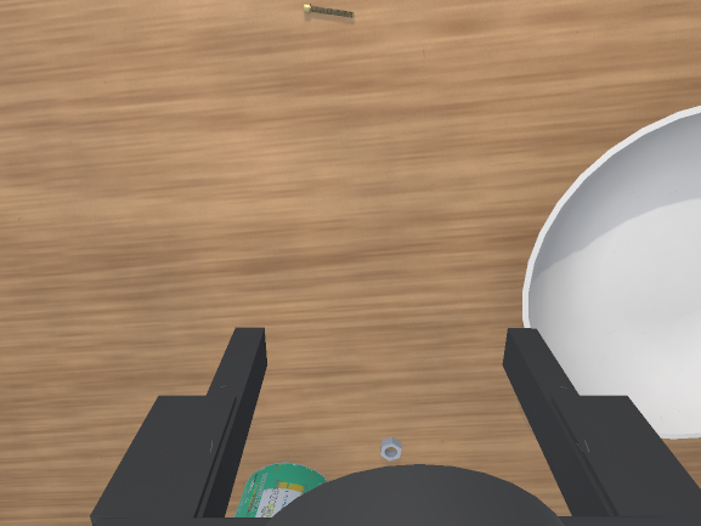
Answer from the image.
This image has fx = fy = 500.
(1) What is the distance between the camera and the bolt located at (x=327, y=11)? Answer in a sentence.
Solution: In this image, the depth of the bolt located at (x=327, y=11) is roughly 9.6 inches.
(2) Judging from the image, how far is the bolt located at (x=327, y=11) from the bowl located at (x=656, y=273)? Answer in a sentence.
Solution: From the bolt located at (x=327, y=11) to the bowl located at (x=656, y=273) it is 8.8 inches.
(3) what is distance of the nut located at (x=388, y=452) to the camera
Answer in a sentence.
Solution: The camera sees the nut located at (x=388, y=452) at a depth of 13.1 inches.
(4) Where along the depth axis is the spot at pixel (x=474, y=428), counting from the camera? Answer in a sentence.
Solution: The scene depth at the spot at pixel (x=474, y=428) is 12.8 inches.
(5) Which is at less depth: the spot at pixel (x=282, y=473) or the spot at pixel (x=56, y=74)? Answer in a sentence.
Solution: Of the spot at pixel (x=282, y=473) and the spot at pixel (x=56, y=74), the camera is closer to the spot at pixel (x=56, y=74).
